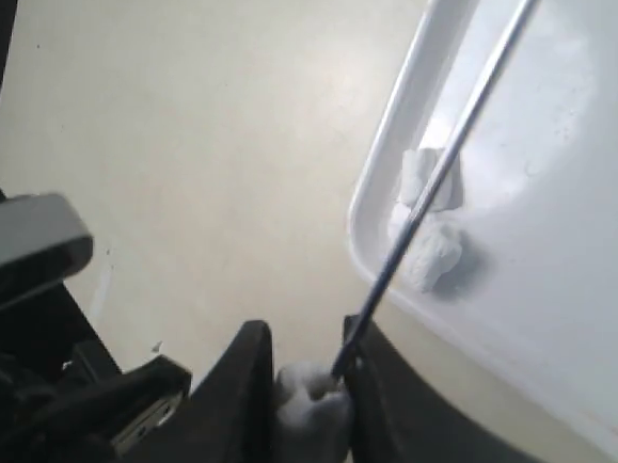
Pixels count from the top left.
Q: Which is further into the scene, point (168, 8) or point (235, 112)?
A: point (168, 8)
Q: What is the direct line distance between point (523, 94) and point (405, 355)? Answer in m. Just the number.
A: 0.121
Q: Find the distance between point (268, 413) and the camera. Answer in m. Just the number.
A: 0.104
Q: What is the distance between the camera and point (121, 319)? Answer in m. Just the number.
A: 0.425
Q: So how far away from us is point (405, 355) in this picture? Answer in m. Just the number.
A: 0.240
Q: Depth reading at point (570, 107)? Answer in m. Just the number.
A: 0.191
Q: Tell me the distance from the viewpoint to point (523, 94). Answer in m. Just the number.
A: 0.203
